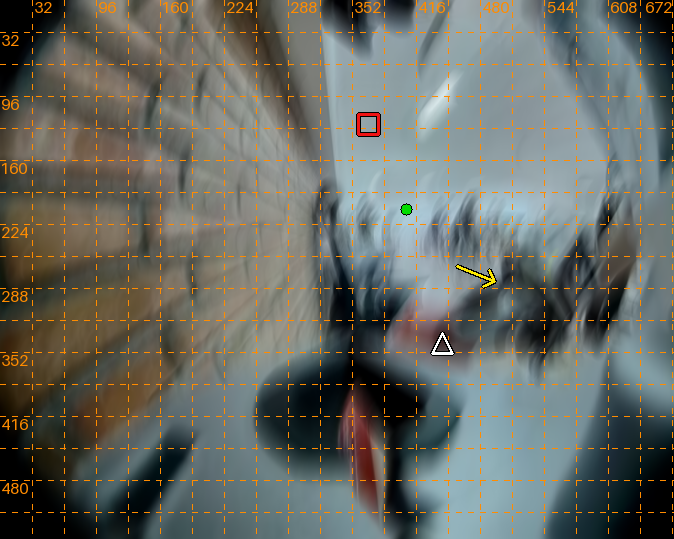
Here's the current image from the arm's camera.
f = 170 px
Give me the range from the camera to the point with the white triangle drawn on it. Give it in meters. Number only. 0.17
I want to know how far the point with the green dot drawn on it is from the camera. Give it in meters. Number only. 4.43
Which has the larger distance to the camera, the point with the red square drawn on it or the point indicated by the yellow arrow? point with the red square drawn on it
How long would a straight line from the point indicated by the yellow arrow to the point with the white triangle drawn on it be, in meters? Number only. 0.11
